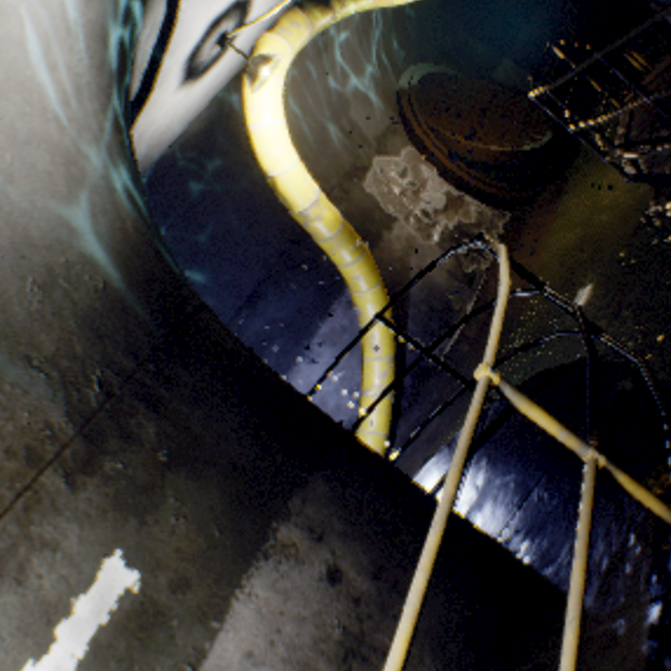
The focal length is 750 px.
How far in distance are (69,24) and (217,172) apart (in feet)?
17.8

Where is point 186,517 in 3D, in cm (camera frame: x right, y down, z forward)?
(-58, 74, 331)

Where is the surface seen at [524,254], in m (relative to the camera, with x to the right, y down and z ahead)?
(2.96, -1.28, 11.21)

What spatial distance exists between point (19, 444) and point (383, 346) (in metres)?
6.58

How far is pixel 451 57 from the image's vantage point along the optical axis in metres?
14.0

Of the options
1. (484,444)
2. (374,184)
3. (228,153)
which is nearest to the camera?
(484,444)

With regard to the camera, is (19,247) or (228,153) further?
(228,153)

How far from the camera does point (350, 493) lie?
3.87 meters

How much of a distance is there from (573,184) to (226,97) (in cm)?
639

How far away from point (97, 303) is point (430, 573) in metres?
2.11

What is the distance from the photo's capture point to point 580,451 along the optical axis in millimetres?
2622

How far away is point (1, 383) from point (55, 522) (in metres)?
0.55

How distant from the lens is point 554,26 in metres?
16.0

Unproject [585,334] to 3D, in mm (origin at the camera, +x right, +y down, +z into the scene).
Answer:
(1179, -13, 3367)

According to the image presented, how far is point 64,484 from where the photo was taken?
3080 mm

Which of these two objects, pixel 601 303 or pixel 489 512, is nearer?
pixel 489 512

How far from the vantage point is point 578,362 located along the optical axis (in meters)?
5.18

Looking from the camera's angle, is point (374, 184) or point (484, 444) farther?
point (374, 184)

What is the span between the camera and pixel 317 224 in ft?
27.6

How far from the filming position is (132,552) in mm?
3113

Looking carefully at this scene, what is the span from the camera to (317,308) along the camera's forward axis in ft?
32.5

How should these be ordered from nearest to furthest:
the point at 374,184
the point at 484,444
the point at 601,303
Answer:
1. the point at 484,444
2. the point at 601,303
3. the point at 374,184

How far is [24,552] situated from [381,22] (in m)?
10.9
